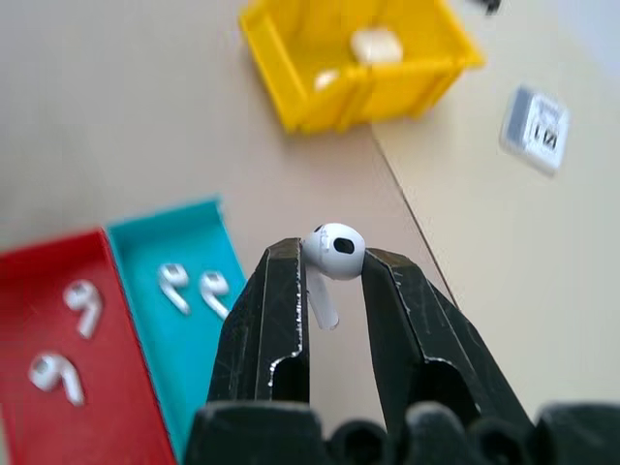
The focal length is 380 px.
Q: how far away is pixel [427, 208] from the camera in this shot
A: About 33.4cm.
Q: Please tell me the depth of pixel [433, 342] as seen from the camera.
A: About 6.2cm.
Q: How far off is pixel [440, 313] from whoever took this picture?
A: About 6.8cm.
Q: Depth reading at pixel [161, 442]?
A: About 20.9cm.
